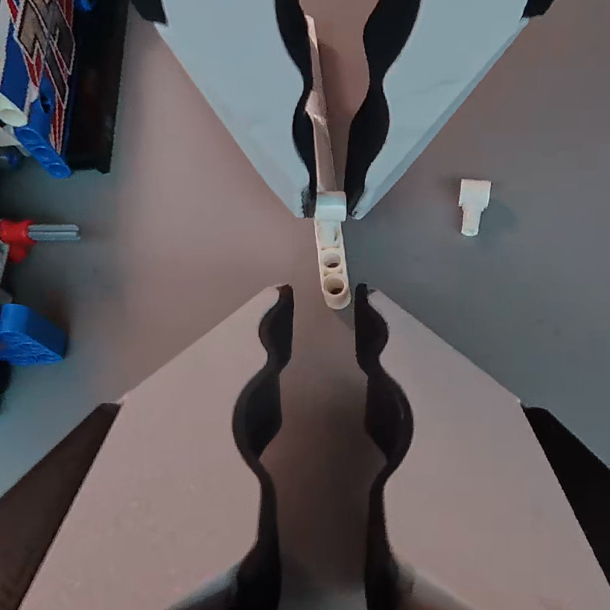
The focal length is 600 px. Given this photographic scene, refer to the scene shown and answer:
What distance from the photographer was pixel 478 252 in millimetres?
168

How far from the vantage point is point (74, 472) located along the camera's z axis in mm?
82

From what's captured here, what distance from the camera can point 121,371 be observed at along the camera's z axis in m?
0.170

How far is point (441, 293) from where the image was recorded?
0.541 ft

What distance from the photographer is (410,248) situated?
0.172m

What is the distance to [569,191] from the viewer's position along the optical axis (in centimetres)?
17.2

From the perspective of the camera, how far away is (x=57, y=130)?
0.195 meters

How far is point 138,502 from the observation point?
78mm

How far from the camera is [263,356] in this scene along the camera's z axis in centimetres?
10.7

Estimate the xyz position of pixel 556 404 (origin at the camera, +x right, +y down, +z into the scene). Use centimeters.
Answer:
(6.3, 2.6, 14.7)
